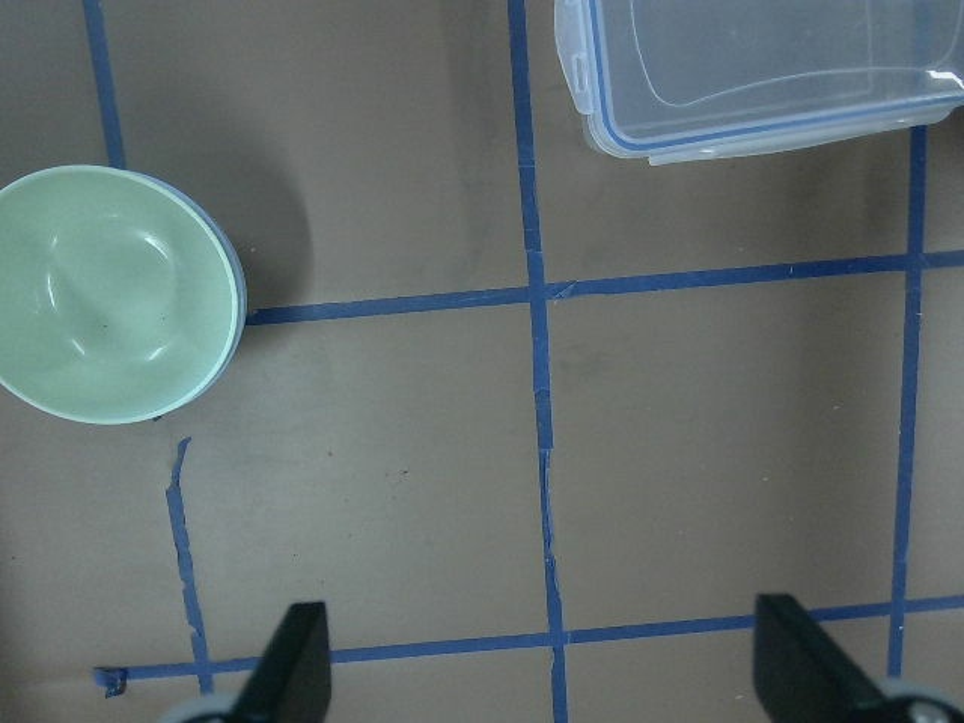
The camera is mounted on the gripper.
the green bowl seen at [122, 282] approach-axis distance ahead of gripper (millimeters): 263
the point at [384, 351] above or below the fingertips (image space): above
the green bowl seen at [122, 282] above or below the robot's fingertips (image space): above
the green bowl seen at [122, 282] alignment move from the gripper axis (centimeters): 22.7 left and 7.6 up
